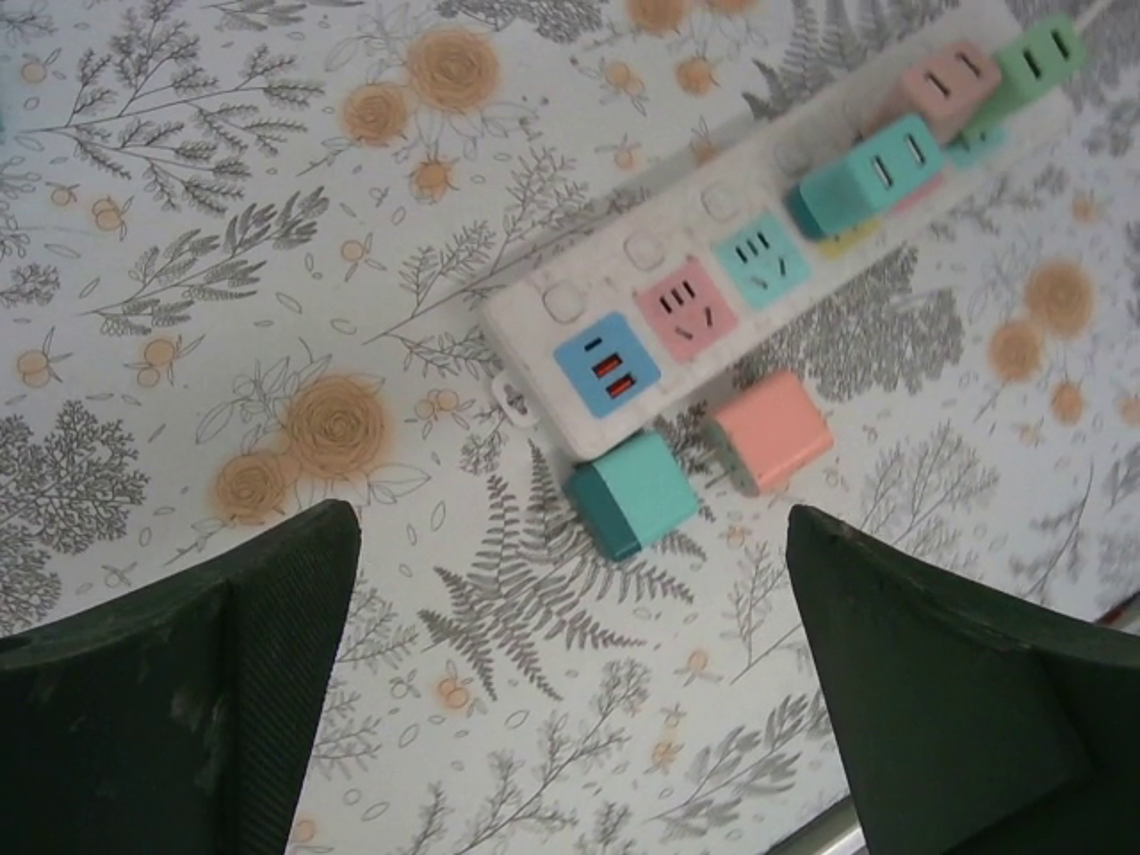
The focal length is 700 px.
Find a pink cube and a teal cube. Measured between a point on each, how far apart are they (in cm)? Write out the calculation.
Pink cube: at (770, 431), depth ≈ 29.8 cm
Teal cube: at (635, 496), depth ≈ 28.7 cm
Gap in the image plane ≈ 6.5 cm
Depth gap = 29.8 − 28.7 = 1.1 cm
Straight-line distance = √(gap in the image plane² + depth gap²) = √(6.5² + 1.1²) = 6.6 cm
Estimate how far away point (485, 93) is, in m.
0.321
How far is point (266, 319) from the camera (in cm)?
29.6
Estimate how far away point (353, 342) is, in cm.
30.1
